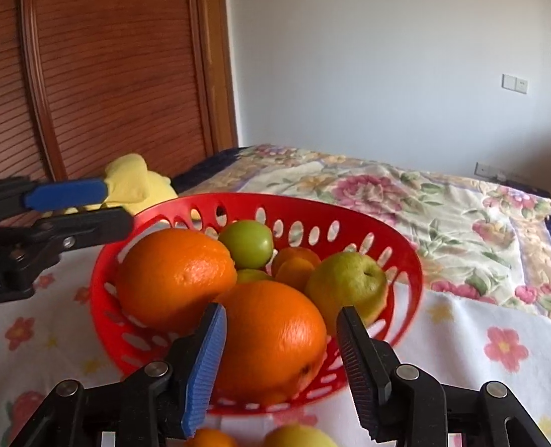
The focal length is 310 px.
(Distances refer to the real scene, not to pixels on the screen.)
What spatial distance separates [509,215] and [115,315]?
3.926 feet

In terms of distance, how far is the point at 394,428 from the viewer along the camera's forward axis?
0.209 feet

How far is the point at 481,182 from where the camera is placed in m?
1.07

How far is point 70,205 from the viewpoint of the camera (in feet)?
0.57

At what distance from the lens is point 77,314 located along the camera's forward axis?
0.30 m

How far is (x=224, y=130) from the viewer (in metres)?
2.26

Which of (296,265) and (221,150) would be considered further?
(221,150)

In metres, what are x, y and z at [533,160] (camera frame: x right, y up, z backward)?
(1.666, 0.420, -1.453)

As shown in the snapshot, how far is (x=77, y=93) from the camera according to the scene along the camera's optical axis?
28.48 inches

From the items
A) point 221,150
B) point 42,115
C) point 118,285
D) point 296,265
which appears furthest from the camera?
point 221,150

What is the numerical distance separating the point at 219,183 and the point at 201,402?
1079 millimetres

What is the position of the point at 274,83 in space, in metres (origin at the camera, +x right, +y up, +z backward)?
(-0.011, 1.033, -2.116)

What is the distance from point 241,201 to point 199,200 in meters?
0.04

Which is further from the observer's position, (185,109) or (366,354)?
(185,109)

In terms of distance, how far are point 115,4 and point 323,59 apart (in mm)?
1463

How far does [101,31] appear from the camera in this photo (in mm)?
716

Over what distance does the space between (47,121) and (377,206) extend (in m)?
1.07

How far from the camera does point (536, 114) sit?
51.61 inches

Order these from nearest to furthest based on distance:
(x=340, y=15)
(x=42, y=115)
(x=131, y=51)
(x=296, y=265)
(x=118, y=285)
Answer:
(x=118, y=285) → (x=296, y=265) → (x=42, y=115) → (x=131, y=51) → (x=340, y=15)

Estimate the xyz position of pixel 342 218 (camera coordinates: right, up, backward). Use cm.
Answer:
(6.4, 0.4, -28.9)

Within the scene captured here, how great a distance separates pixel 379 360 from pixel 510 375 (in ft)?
0.77

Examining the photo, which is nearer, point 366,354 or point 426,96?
point 366,354

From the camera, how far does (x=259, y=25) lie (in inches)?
75.04
